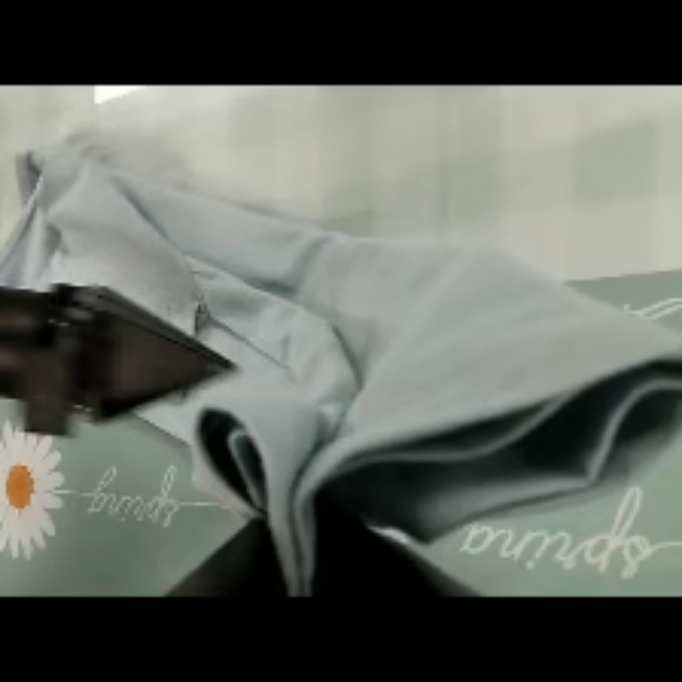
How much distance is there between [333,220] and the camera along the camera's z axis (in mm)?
459

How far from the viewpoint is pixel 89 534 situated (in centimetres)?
56.6

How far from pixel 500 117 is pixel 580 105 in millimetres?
43

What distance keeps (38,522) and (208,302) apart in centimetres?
26.4

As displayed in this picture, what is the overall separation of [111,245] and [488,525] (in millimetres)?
365

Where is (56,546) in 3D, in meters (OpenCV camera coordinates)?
(-0.202, 0.141, 0.589)

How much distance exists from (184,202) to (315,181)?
112 mm

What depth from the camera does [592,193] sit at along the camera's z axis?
14.56 inches

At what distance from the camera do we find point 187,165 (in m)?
0.538

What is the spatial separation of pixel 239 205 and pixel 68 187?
0.192m

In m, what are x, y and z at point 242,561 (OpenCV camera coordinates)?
(-0.011, 0.038, 0.146)

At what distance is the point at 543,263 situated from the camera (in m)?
0.381

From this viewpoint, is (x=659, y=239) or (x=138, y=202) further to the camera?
(x=138, y=202)

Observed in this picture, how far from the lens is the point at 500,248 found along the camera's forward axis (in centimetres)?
39.4

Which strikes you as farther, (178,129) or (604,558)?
(178,129)

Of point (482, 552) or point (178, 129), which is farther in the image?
point (178, 129)

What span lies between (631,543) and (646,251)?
5.78 inches

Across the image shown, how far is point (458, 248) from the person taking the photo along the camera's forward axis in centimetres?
40.7

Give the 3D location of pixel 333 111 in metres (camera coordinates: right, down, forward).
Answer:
(0.025, -0.178, 0.464)

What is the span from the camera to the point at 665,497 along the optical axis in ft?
1.119

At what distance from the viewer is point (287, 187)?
48.3 centimetres
